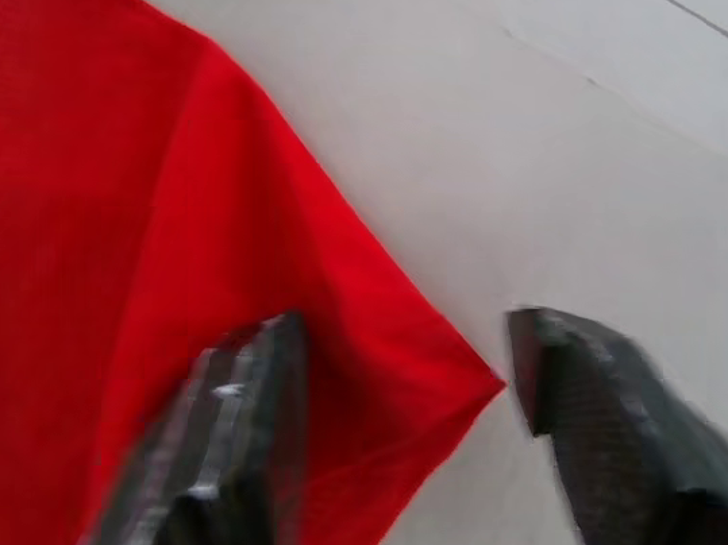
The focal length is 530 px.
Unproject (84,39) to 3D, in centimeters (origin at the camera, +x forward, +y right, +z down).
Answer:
(10.6, -5.7, -4.8)

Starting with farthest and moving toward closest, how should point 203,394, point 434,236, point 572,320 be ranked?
point 434,236
point 572,320
point 203,394

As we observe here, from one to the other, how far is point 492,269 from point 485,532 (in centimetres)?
5.1

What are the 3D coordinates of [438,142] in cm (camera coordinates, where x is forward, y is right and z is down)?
(11.8, 1.7, -2.9)

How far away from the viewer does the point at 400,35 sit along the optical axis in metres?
0.122

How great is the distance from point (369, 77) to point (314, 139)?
0.021 meters

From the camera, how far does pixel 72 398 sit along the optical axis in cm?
8.6

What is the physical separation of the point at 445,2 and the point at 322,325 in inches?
3.36

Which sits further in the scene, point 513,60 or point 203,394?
point 513,60

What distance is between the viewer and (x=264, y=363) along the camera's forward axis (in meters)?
0.073

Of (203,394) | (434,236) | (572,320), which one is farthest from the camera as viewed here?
(434,236)

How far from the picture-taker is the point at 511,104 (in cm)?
12.4

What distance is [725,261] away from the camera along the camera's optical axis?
0.124m

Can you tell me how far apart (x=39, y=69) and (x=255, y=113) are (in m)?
0.044

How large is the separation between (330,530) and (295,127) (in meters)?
0.078

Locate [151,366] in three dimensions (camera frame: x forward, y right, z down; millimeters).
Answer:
(87, -35, 16)

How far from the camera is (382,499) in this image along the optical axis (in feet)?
0.300

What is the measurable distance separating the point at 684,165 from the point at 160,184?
0.121m

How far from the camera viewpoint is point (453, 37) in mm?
125

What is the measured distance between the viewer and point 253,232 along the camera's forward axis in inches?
4.00

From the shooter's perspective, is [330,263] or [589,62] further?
[589,62]

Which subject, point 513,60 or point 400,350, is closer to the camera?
point 400,350

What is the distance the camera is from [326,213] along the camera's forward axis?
104mm
